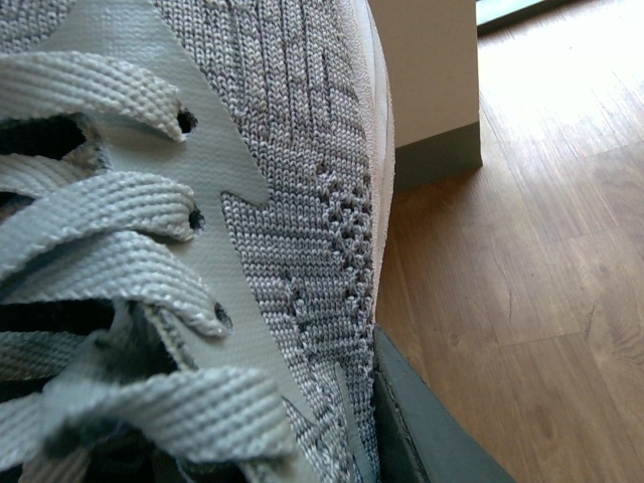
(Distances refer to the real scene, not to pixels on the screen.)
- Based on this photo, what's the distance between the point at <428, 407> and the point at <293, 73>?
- Looks like 6.8 cm.
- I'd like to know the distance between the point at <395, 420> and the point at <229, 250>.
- 4.1 cm
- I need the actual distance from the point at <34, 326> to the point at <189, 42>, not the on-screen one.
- approx 5.7 cm
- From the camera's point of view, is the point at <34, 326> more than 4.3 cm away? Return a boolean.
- true
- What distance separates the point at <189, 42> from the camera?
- 7.0 cm or so.
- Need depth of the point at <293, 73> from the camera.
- 8.0 cm from the camera.
